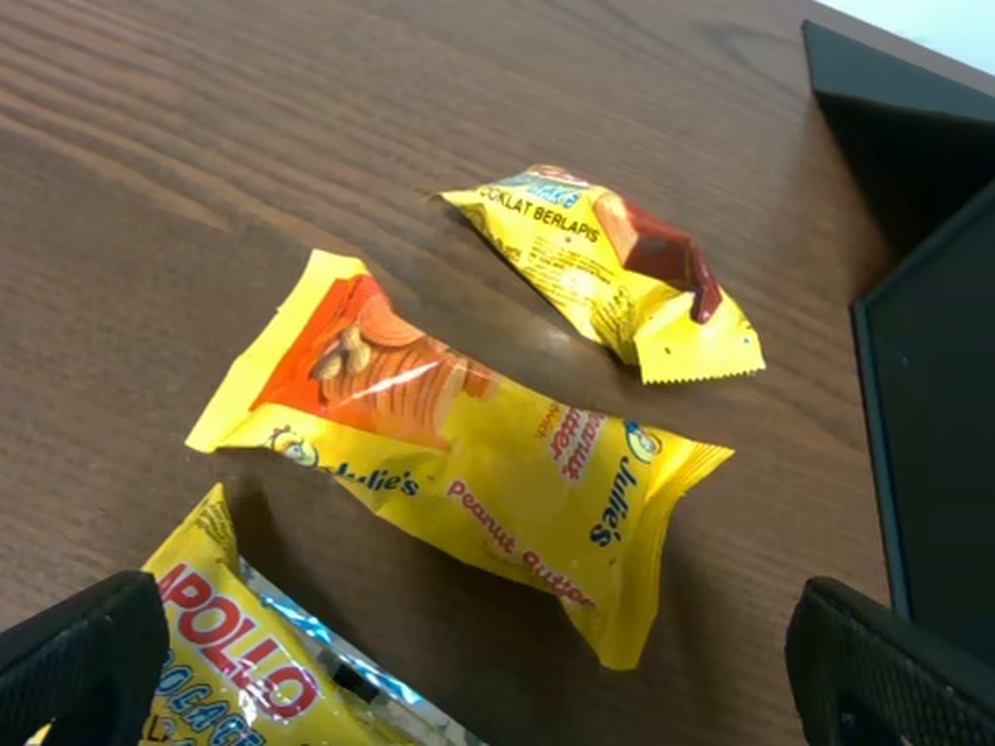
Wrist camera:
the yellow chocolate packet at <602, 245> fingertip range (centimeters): 13.5
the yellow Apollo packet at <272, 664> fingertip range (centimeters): 3.9
